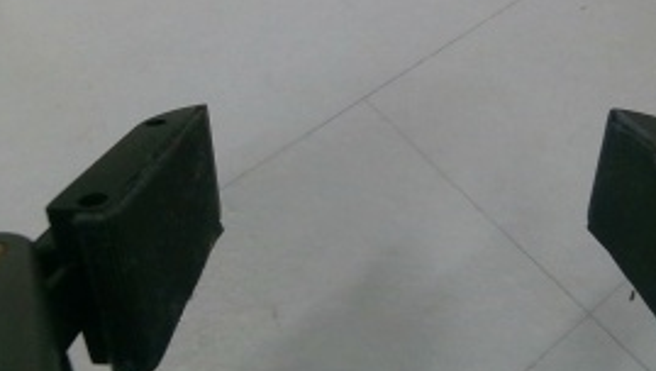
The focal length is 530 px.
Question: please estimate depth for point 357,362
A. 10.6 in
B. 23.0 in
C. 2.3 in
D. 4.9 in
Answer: D. 4.9 in

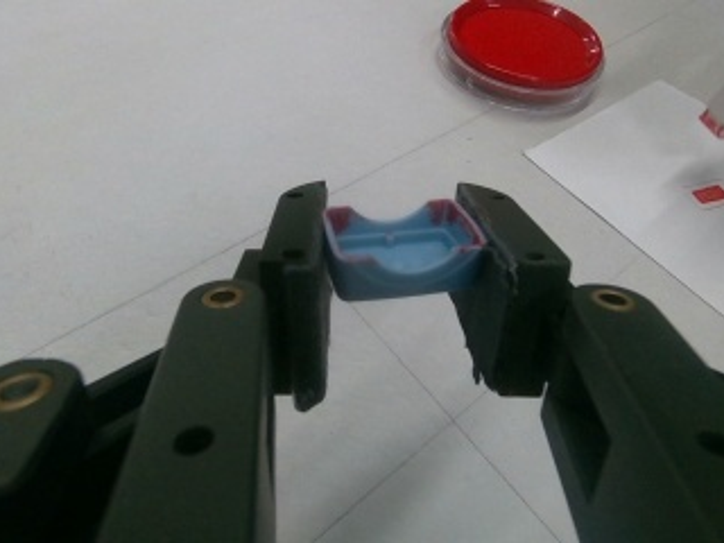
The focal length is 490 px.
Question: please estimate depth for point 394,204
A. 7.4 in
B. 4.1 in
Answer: A. 7.4 in

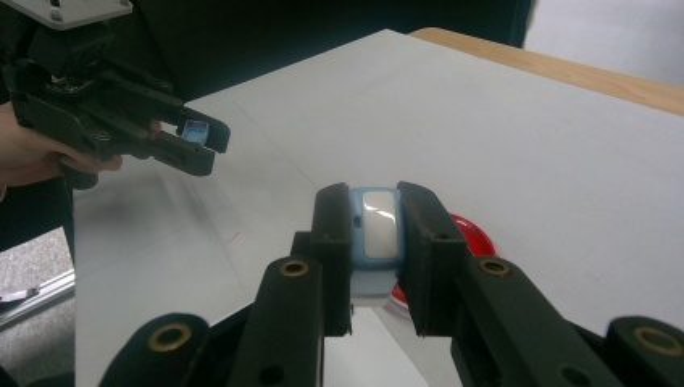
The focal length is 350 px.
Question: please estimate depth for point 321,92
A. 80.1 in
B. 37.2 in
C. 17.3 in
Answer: C. 17.3 in

